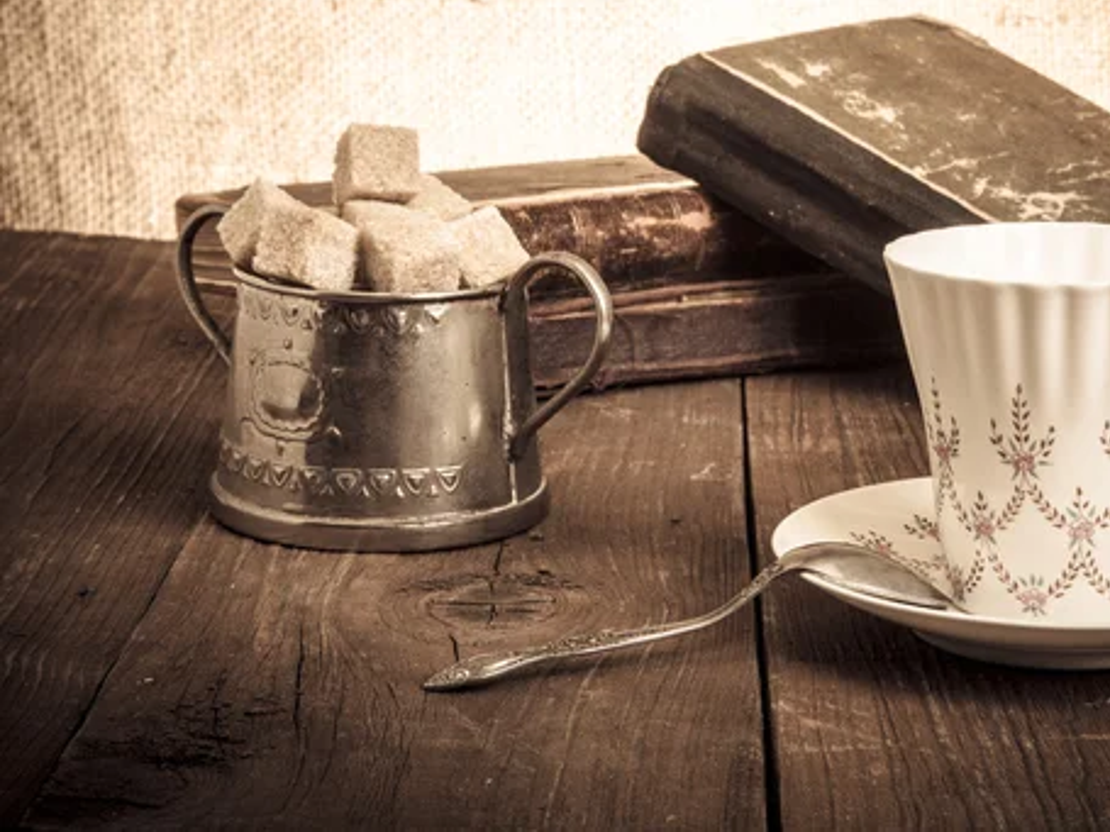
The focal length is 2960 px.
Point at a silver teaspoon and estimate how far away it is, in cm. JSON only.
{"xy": [794, 562], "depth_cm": 67.4}
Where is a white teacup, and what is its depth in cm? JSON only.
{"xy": [1062, 403], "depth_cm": 64.9}
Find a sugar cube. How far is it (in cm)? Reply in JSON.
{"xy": [306, 247], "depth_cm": 74.4}
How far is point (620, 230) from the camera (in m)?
0.927
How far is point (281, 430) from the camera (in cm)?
75.2
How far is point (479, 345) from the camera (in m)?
0.755
